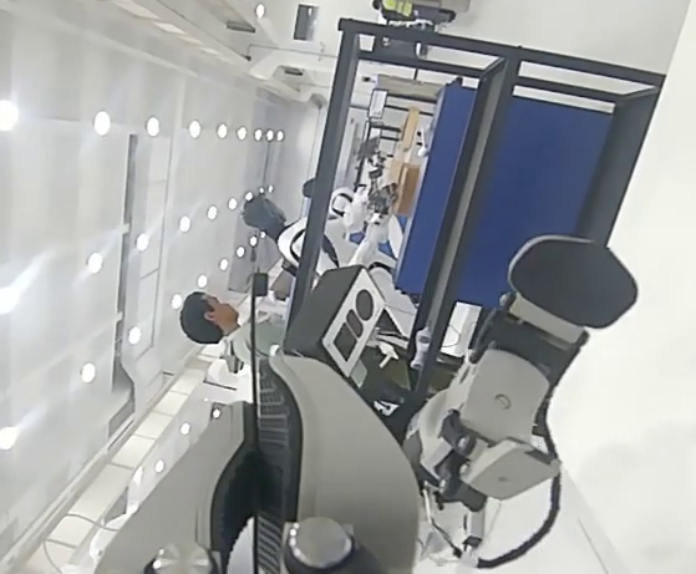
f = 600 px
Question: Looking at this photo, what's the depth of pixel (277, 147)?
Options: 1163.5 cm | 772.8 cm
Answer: 772.8 cm

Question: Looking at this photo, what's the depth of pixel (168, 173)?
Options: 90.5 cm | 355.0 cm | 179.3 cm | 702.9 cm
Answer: 702.9 cm

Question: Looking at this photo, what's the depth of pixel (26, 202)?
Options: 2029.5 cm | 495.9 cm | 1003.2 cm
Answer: 495.9 cm

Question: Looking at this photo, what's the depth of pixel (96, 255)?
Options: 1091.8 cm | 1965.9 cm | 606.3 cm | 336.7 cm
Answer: 606.3 cm

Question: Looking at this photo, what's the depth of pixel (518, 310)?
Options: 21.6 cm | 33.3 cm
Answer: 33.3 cm

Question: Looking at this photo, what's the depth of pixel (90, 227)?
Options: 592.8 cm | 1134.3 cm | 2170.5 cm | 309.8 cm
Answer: 592.8 cm

